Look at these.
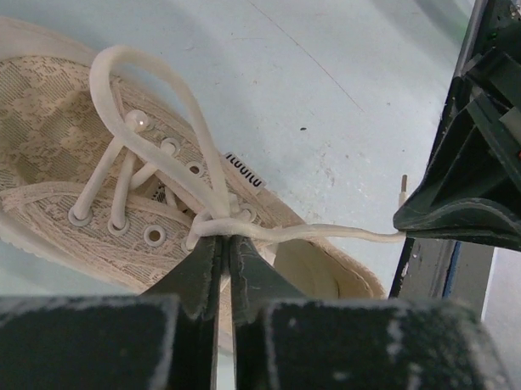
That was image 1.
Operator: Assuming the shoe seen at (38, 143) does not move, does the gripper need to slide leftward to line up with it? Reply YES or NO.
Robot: YES
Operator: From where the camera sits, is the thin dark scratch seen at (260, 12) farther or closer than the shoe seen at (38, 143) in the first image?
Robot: farther
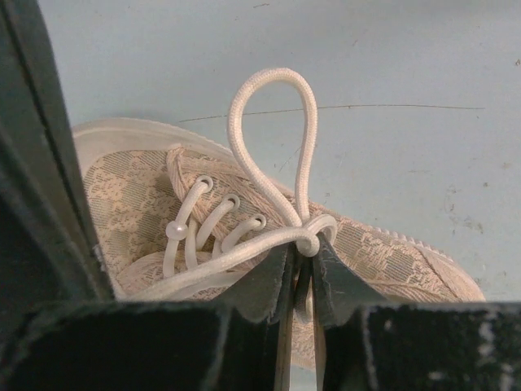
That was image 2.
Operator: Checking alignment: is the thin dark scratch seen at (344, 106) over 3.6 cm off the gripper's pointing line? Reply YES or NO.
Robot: NO
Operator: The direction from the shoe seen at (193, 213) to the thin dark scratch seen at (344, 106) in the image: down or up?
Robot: up
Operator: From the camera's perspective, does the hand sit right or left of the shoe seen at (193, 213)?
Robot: right
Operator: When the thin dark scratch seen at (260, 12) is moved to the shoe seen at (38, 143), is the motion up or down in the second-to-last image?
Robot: down
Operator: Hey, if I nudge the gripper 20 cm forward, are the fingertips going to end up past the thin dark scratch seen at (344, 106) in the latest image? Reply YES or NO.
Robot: YES
